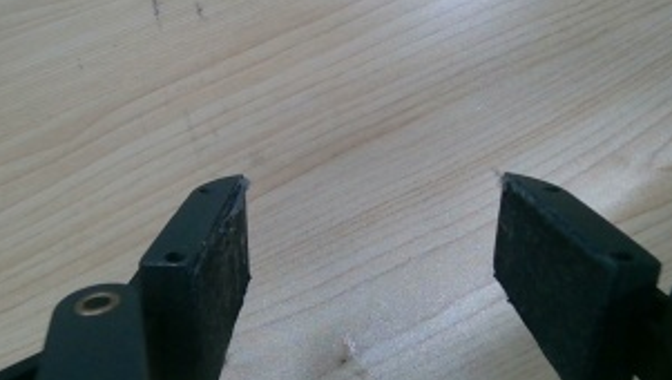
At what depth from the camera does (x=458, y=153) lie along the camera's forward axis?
17.4cm

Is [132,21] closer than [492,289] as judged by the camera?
No

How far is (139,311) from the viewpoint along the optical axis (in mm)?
65

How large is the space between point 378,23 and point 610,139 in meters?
0.10

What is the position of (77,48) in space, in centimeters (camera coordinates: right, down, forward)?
(-12.9, -7.1, 23.6)

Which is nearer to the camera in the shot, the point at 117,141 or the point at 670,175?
the point at 670,175

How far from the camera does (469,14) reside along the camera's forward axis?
0.21 metres

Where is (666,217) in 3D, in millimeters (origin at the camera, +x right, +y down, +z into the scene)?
(102, 9, 151)

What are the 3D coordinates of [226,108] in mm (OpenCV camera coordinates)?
(-46, -34, 201)

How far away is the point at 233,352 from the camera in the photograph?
148mm

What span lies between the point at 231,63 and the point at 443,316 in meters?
0.14

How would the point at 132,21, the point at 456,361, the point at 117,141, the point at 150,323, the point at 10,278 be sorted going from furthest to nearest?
the point at 132,21 → the point at 117,141 → the point at 10,278 → the point at 456,361 → the point at 150,323

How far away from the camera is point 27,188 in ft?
0.63

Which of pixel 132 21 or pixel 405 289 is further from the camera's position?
pixel 132 21

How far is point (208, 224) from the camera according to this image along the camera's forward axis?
8.3cm

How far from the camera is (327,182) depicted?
17.5 cm

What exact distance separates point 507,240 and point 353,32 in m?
0.14

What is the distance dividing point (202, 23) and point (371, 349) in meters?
0.17

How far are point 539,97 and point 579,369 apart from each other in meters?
0.13

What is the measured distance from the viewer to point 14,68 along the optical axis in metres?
0.23

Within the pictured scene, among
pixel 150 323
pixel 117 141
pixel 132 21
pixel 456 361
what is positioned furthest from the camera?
pixel 132 21

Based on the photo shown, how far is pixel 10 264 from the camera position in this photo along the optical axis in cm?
17.5

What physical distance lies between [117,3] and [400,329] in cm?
22.2
